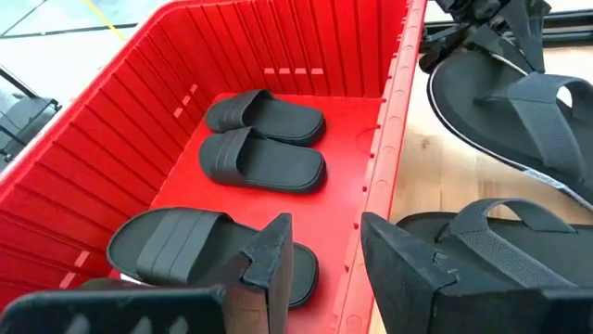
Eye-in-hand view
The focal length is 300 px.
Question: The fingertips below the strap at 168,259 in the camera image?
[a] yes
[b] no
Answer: [b]

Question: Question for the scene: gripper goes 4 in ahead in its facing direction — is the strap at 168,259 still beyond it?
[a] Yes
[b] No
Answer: [a]

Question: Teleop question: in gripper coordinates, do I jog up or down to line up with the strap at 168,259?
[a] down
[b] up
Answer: [a]

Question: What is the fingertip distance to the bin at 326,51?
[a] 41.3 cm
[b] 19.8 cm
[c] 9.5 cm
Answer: [a]

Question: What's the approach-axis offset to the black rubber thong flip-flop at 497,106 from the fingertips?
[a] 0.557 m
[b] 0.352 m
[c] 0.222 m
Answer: [c]

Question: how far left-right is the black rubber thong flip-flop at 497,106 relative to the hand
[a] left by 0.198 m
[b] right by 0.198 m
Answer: [b]

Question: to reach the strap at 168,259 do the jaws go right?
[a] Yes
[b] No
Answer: [b]

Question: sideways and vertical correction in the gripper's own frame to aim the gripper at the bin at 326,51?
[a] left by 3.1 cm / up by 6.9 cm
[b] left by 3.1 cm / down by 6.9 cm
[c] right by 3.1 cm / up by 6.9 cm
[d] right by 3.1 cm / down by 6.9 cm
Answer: [c]

